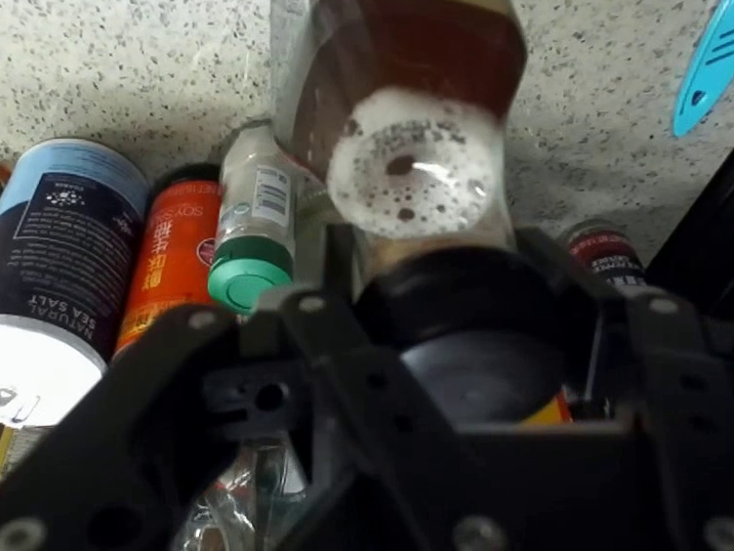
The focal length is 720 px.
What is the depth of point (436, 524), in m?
0.072
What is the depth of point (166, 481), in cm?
9.7
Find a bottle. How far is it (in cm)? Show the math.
Pixel: (253, 259)
Edge pixels: (219, 215), (293, 224)
Span in the image = √((293 - 219)² + (224 - 215)²) = 75 px
True span ≈ 3.8 cm
Distance = focal length × true span / span in the image = 720 × 3.8 / 75 = 36.5 cm
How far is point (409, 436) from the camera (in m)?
0.087
